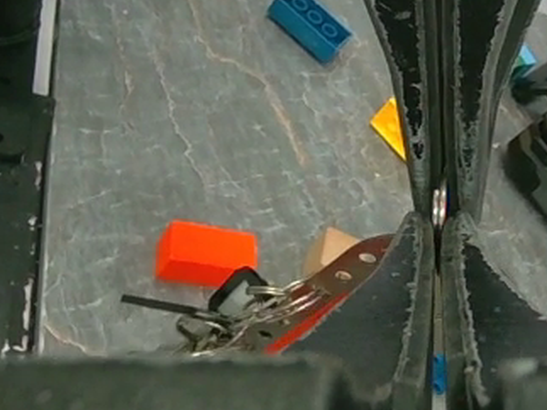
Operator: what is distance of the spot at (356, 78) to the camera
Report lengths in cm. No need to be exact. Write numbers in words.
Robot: Sixty-one centimetres
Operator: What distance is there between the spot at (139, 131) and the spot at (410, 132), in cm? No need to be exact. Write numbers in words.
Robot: Thirty-seven centimetres
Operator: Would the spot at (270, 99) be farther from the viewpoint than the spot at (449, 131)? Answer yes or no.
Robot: Yes
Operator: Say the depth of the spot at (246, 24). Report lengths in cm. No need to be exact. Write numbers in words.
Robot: Fifty-eight centimetres
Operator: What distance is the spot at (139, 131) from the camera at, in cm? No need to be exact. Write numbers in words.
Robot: Forty-nine centimetres
